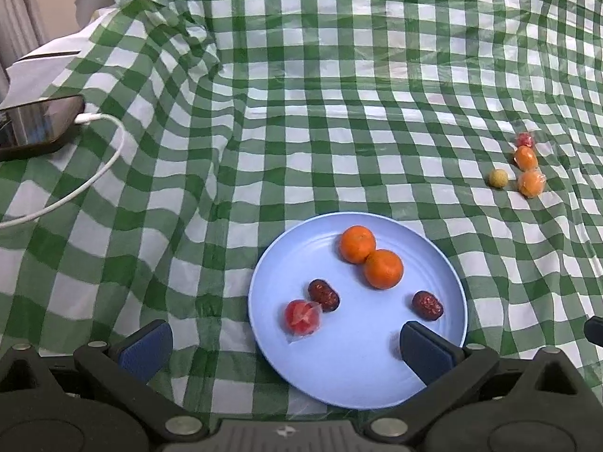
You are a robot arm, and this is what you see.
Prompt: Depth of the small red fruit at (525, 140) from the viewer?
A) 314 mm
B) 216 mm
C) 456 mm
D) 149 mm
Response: C)

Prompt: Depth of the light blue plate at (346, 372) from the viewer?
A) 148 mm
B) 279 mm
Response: B)

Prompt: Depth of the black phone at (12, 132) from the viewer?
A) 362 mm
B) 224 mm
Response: B)

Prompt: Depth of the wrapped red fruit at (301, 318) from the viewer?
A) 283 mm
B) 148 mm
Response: A)

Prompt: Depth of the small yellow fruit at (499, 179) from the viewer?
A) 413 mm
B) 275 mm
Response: A)

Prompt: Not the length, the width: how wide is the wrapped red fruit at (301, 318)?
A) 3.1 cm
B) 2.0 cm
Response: A)

